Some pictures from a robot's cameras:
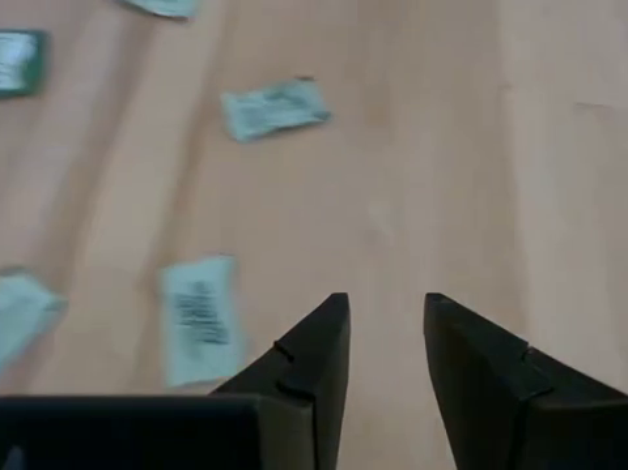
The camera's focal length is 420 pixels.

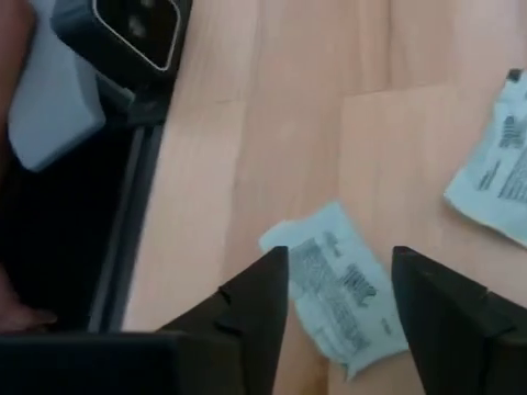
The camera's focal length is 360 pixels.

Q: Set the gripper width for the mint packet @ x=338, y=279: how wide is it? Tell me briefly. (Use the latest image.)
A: Best guess: 3.5cm.
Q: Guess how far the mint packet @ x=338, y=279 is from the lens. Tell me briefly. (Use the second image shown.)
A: Roughly 12.8cm.
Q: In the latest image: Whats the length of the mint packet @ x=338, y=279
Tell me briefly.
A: Around 5.7cm long.
